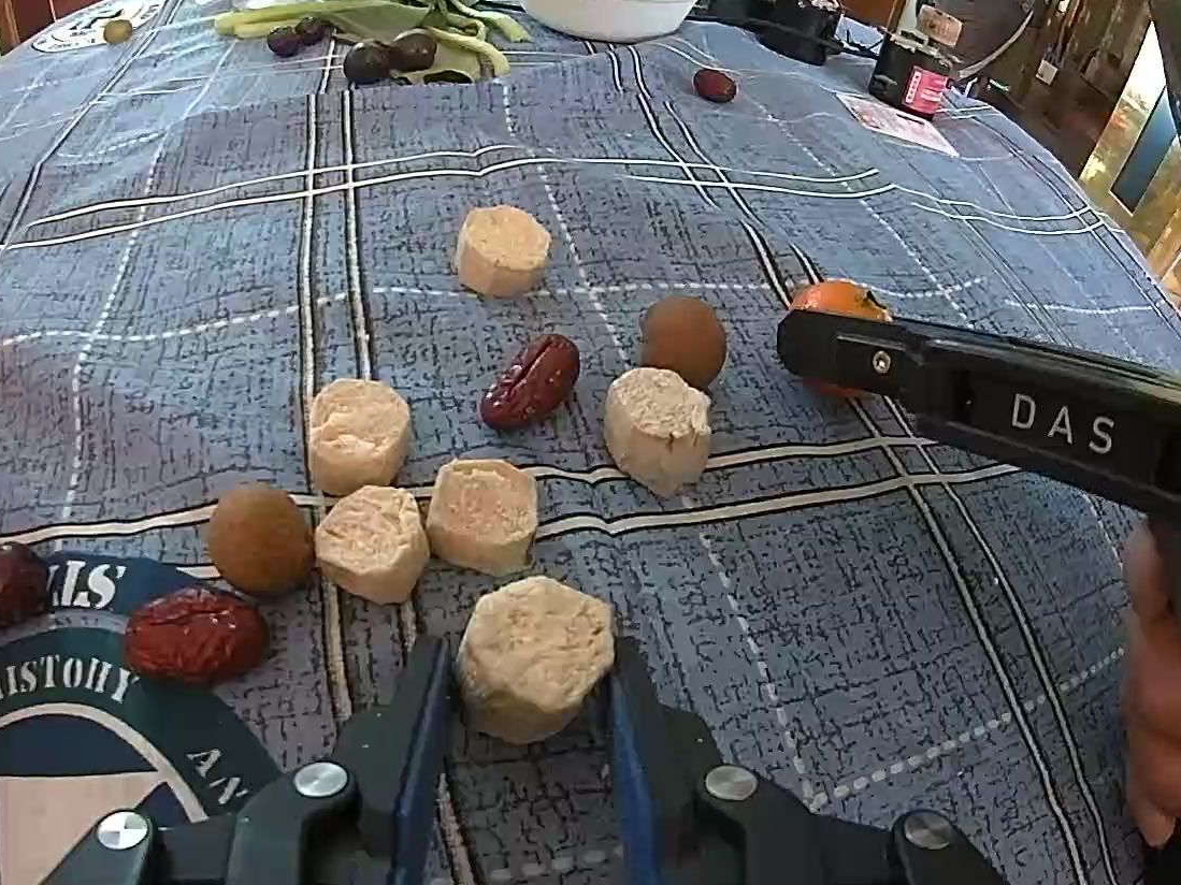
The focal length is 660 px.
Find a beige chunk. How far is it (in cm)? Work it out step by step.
Pixel: (534, 669)
Opposite edges: (500, 739), (564, 583)
Size in pixels = sqrt((564 - 500)^2 + (739 - 583)^2) = 169 px
True size: about 3.0 cm
Depth = focal length * true size / size in pixels = 660 * 3.0 / 169 = 11.7 cm
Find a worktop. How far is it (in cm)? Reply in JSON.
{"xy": [797, 603], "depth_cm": 14.1}
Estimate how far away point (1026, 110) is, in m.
2.000
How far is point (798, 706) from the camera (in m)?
0.126
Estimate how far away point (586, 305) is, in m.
0.192
